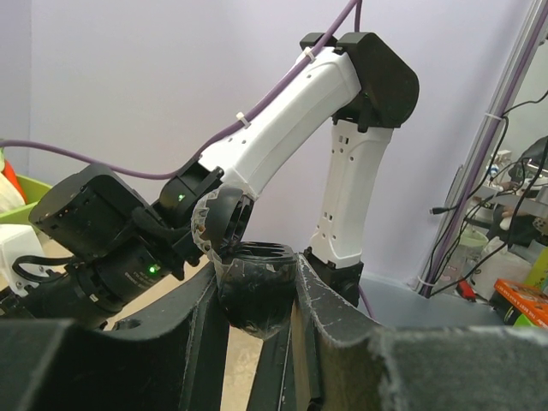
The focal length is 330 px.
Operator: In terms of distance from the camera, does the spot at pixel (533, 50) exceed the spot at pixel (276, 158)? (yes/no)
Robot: yes
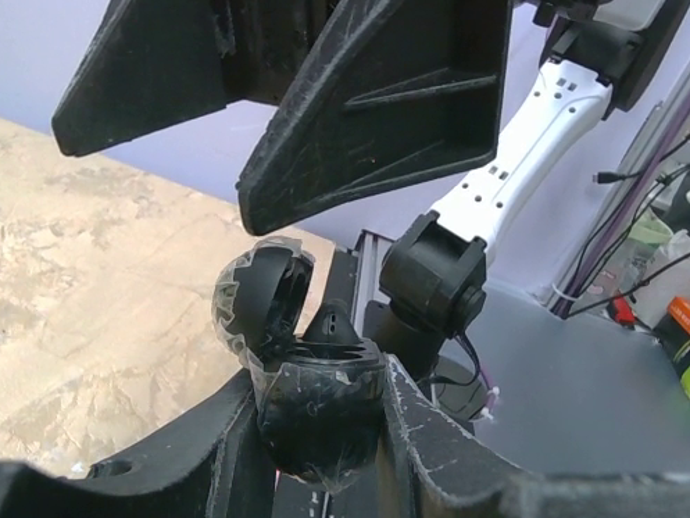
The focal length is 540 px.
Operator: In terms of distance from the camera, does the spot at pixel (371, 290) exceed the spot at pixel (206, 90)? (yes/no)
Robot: yes
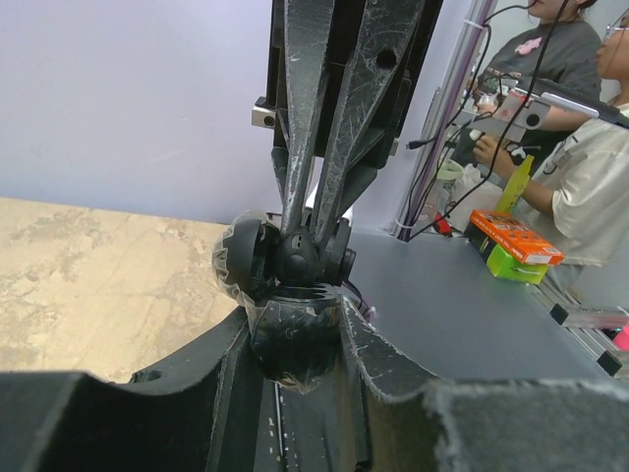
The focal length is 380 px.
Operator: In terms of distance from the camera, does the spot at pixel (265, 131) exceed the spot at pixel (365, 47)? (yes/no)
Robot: yes
